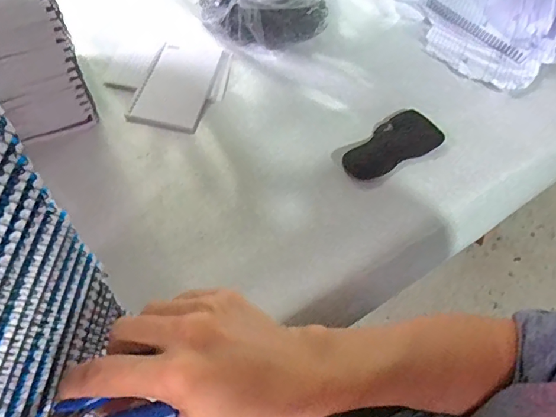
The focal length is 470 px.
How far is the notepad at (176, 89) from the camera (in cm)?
56.0
